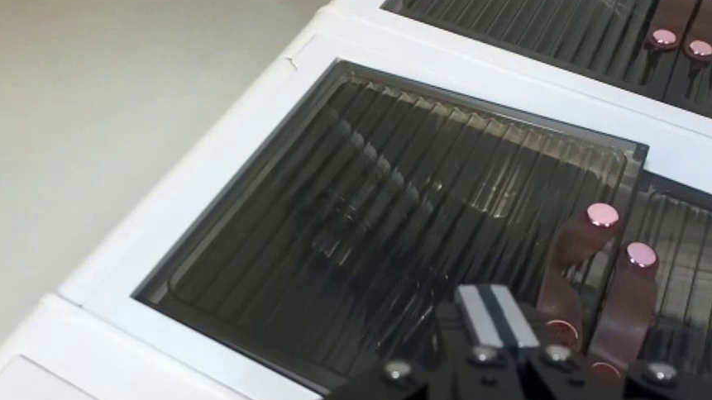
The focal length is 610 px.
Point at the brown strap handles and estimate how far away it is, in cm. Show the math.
Location: (620, 317)
Opposite edges: (604, 302), (651, 316)
Size in the image = √((651 - 604)² + (316 - 302)²) = 49 px
Physical size ≈ 2.1 cm
Distance = focal length × physical size / size in the image = 610 × 2.1 / 49 = 26.1 cm
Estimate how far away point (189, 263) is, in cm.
30.0
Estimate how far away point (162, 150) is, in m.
0.775
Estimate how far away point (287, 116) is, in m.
0.359
